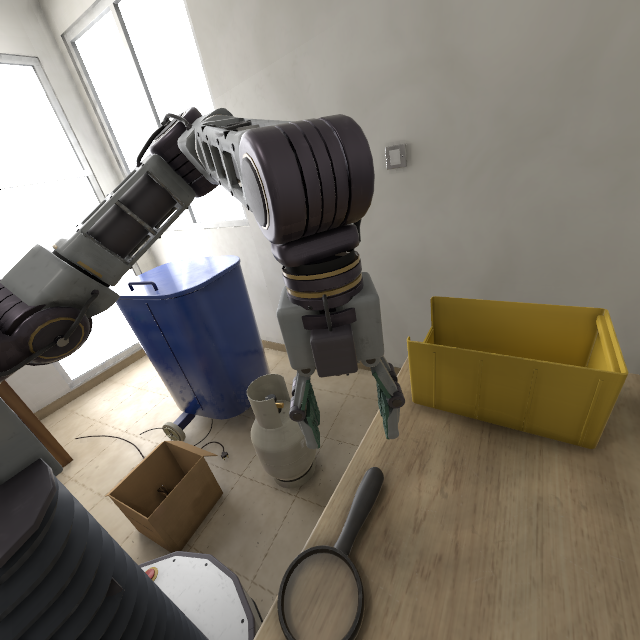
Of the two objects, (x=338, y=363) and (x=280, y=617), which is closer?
(x=338, y=363)

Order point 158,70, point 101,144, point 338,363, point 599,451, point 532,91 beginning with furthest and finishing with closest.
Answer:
1. point 101,144
2. point 158,70
3. point 532,91
4. point 599,451
5. point 338,363

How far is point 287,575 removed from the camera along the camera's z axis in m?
0.312

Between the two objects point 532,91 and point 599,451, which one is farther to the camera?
point 532,91

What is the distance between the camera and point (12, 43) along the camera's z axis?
1815 mm

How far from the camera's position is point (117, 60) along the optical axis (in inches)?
73.03

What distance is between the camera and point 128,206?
1.521 ft

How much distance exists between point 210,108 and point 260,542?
6.958 feet

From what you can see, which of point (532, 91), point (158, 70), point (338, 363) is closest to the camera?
point (338, 363)

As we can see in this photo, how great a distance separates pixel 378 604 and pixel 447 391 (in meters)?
0.264

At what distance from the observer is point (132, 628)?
45.6cm

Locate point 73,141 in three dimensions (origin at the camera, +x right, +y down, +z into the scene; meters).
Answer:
(-1.713, -1.240, 2.122)

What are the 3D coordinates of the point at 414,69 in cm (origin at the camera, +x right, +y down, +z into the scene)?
(34.1, -90.5, 110.3)

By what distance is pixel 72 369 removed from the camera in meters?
2.297

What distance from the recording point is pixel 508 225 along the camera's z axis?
1.188 m

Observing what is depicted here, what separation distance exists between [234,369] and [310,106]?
1.280 meters

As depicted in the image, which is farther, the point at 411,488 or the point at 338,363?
the point at 411,488

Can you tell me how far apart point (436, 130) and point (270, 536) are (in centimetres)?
169.0

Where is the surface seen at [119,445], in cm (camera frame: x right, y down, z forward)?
(-116.7, 73.1, 177.8)

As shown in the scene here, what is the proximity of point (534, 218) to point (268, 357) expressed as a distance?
1.794m

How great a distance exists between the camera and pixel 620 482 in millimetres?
344

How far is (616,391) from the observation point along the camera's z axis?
0.331m

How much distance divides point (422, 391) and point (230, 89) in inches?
68.26
